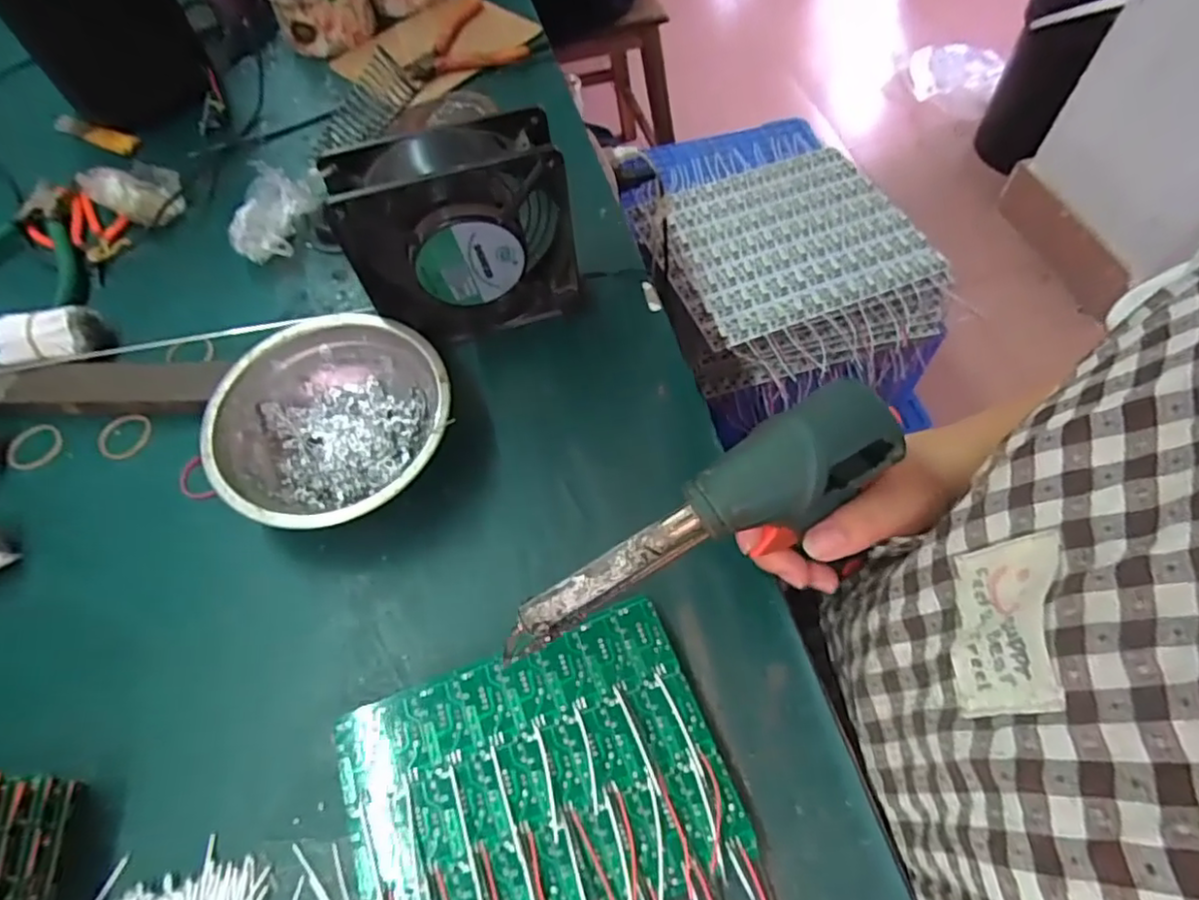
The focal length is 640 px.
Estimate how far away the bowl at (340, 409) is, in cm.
35.5
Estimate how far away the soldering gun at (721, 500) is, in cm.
26.0
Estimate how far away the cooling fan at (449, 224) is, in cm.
36.5
